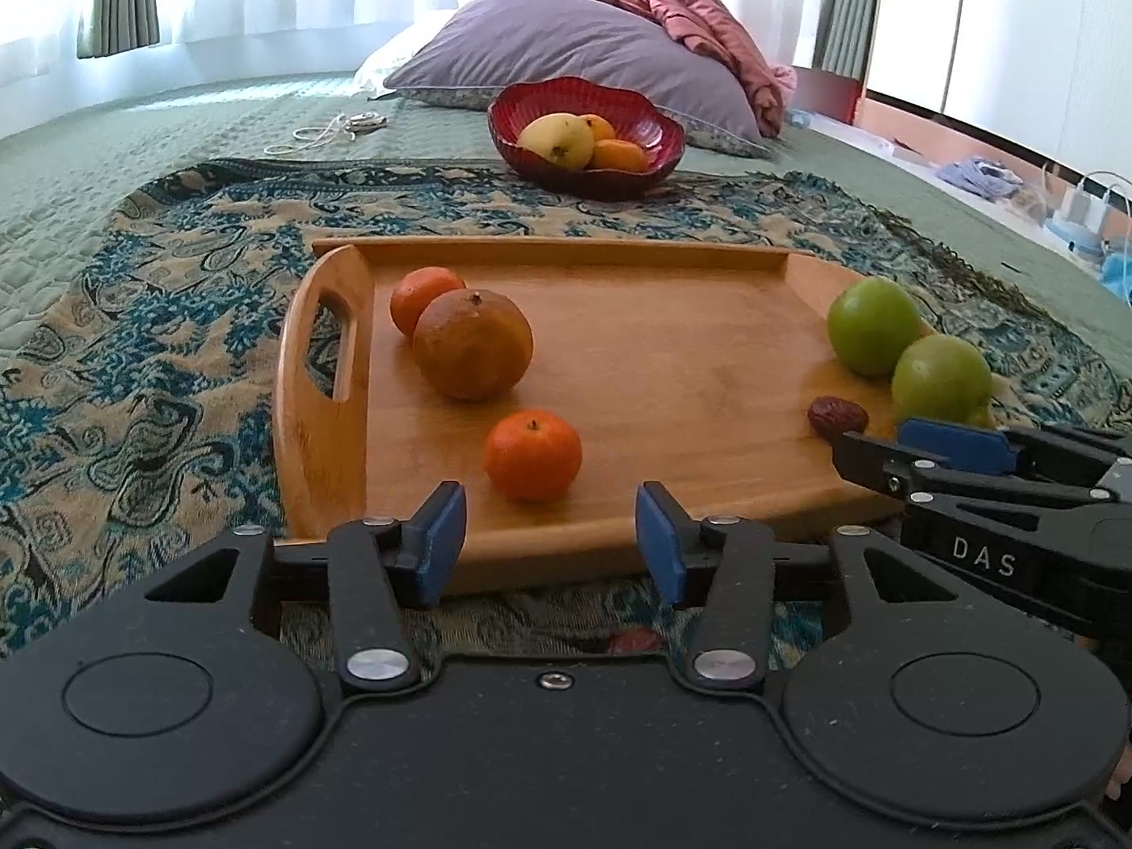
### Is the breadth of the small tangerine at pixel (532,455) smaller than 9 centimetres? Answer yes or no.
Yes.

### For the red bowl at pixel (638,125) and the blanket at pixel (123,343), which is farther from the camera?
The red bowl.

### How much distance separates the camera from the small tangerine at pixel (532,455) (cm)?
About 20.3 centimetres.

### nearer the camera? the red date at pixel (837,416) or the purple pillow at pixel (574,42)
The red date.

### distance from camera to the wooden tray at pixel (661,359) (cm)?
About 30.8 centimetres.

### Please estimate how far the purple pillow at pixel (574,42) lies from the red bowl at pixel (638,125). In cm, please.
About 39.7 centimetres.

